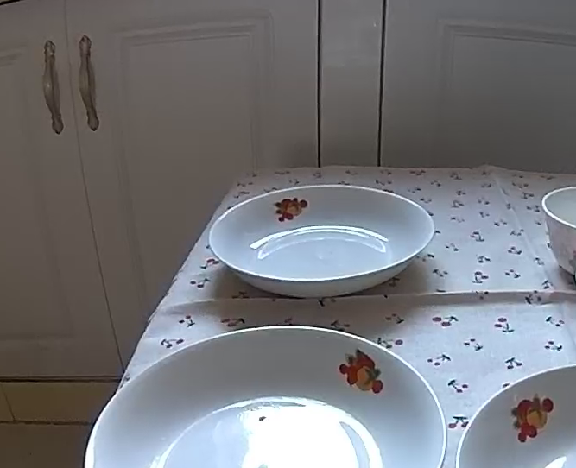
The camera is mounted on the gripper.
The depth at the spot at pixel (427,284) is 484mm.
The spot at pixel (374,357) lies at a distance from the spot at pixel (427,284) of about 146mm.
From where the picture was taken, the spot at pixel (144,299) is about 1065mm away.
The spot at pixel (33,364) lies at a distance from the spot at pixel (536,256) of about 971mm.
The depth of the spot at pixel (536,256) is 509mm.
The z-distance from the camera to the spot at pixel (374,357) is 354mm.
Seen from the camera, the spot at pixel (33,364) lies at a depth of 1146mm.
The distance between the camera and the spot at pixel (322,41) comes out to 867mm.
